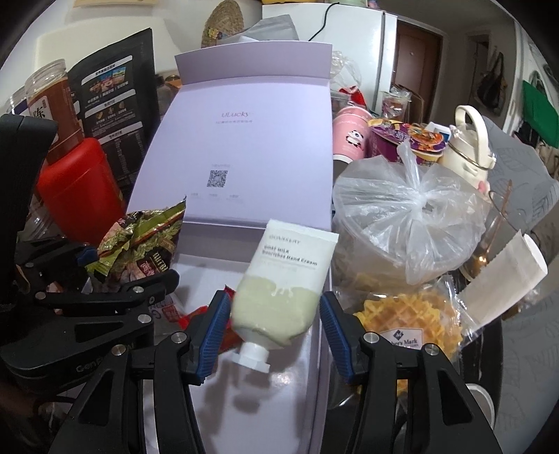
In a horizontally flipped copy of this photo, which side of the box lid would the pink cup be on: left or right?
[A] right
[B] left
B
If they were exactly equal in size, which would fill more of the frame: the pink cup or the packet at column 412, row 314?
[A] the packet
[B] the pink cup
A
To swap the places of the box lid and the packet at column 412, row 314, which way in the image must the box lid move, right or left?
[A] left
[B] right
B
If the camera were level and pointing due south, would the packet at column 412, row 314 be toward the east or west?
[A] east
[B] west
B
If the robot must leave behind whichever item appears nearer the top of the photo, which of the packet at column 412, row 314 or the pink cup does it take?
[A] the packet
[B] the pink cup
A
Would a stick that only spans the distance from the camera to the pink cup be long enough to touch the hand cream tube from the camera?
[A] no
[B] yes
B
